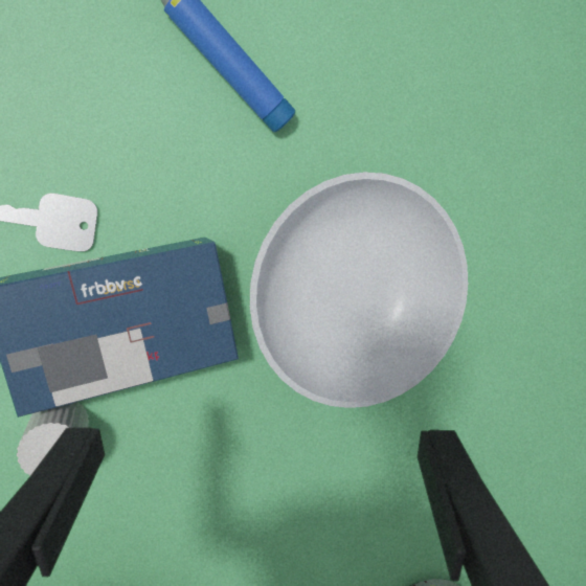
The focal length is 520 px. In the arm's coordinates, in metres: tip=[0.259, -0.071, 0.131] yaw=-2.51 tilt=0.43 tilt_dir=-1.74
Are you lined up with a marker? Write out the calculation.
Marker: at (230, 61)
Going straight down, the gripper lands at: (206, 344)
Gap right in the image ≈ 0.017 m
Gap up in the image ≈ 0.125 m
Image right, in the arm's axes = (cos(yaw), sin(yaw)) = (cos(-2.51), sin(-2.51)) = (-0.807, -0.590)
Image up, in the arm's axes = (-sin(yaw), cos(yaw)) = (0.590, -0.807)
Move = gap right × image right + gap up × image up = 0.017 × (-0.807, -0.590) + 0.125 × (0.590, -0.807) = (0.060, -0.111) m
New position = tip + move = (0.259, -0.071) + (0.060, -0.111) = (0.319, -0.182) m
Distance to move = √(0.060² + (-0.111)²) = 0.126 m
Lined up (within 0.02 m)? 0.126 ≥ 0.02, so no
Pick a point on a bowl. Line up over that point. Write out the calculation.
Bowl: at (358, 290)
Going straight down, the gripper lands at: (206, 344)
Gap right in the image ≈ 0.088 m
Gap up in the image ≈ 0.016 m
Image right, in the arm's axes = (cos(yaw), sin(yaw)) = (cos(-2.51), sin(-2.51)) = (-0.807, -0.590)
Image up, in the arm's axes = (-sin(yaw), cos(yaw)) = (0.590, -0.807)
Move = gap right × image right + gap up × image up = 0.088 × (-0.807, -0.590) + 0.016 × (0.590, -0.807) = (-0.062, -0.065) m
New position = tip + move = (0.259, -0.071) + (-0.062, -0.065) = (0.197, -0.136) m
Distance to move = √((-0.062)² + (-0.065)²) = 0.090 m
Already lined up (within 0.02 m)? 0.090 ≥ 0.02, so no
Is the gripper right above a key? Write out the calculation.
Key: at (58, 221)
Going straight down, the gripper lands at: (206, 344)
Gap right in the image ≈ -0.061 m
Gap up in the image ≈ 0.054 m
Image right, in the arm's axes = (cos(yaw), sin(yaw)) = (cos(-2.51), sin(-2.51)) = (-0.807, -0.590)
Image up, in the arm's axes = (-sin(yaw), cos(yaw)) = (0.590, -0.807)
Move = gap right × image right + gap up × image up = -0.061 × (-0.807, -0.590) + 0.054 × (0.590, -0.807) = (0.081, -0.008) m
New position = tip + move = (0.259, -0.071) + (0.081, -0.008) = (0.340, -0.079) m
Distance to move = √(0.081² + (-0.008)²) = 0.081 m
Lined up (within 0.02 m)? 0.081 ≥ 0.02, so no
